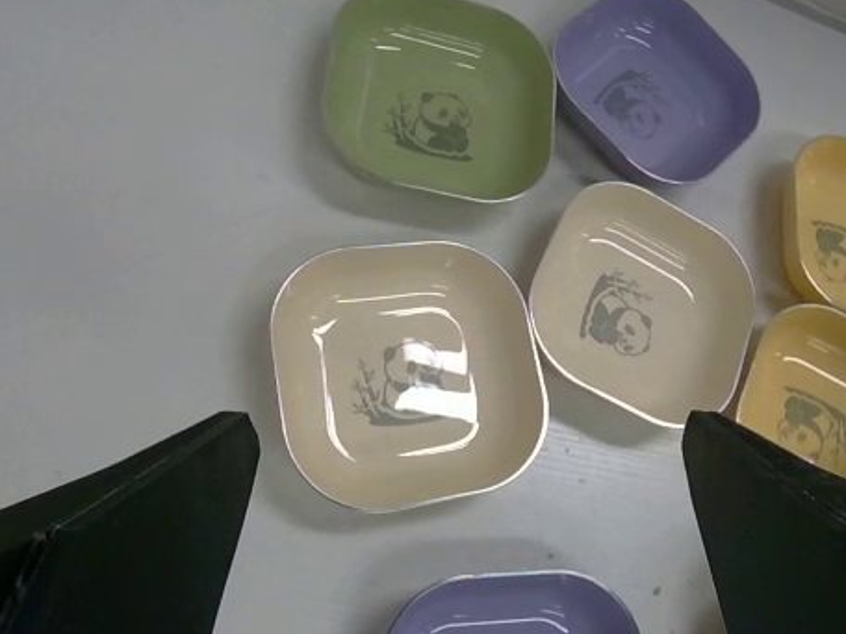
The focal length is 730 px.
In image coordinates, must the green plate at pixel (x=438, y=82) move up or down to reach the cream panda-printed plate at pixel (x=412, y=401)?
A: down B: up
A
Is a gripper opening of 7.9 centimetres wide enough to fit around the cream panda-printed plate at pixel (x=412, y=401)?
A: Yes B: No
B
